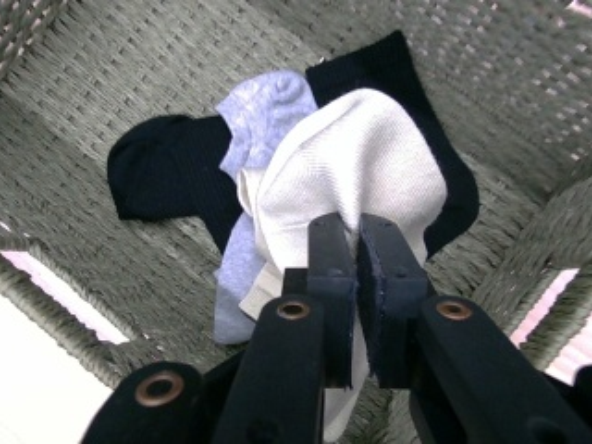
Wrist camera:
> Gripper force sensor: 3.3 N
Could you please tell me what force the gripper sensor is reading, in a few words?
It reads 3.3 N.
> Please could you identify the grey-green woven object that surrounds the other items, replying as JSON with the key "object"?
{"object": "basket"}
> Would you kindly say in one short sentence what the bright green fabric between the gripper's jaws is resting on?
The fabric between the jaws is actually white rather than bright green, and it lies over other socks.
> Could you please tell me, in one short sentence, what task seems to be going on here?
The gripper seems to be picking up or putting down a white sock in a woven basket.
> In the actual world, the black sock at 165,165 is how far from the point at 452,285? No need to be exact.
21 centimetres
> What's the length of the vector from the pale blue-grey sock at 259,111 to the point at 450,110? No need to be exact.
13 centimetres
